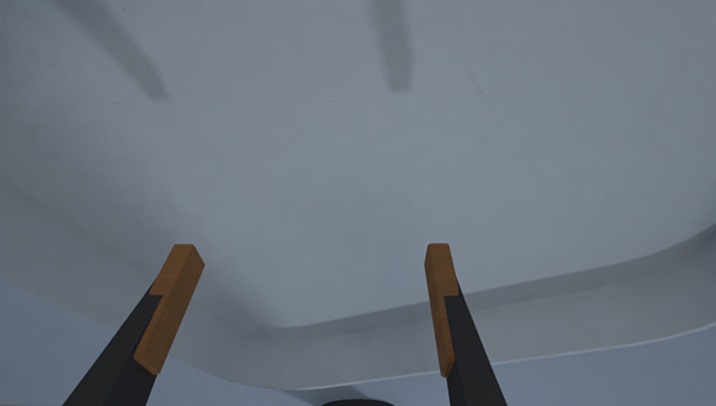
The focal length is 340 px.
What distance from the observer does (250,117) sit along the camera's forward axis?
0.11 metres

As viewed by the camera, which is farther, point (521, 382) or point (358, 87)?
point (521, 382)

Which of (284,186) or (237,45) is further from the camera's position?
(284,186)

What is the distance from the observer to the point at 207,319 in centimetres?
20.5

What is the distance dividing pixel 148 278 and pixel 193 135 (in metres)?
0.10

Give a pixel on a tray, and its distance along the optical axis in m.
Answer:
(365, 173), 0.130 m

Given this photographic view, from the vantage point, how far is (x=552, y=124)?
0.11 metres

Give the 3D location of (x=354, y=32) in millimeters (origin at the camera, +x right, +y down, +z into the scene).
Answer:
(-1, -47, 93)

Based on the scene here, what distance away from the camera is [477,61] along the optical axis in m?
0.10

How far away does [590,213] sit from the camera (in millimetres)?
146

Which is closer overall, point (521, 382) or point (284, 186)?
point (284, 186)

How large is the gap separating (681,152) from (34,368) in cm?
46.1

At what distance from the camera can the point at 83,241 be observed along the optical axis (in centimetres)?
15.2

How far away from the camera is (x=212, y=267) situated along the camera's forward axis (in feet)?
0.57

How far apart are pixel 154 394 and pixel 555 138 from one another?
16.54 inches

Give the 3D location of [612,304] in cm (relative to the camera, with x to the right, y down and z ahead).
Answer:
(13.8, 5.5, 18.2)

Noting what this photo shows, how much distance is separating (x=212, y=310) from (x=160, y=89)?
0.15 metres

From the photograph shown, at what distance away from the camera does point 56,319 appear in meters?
0.22
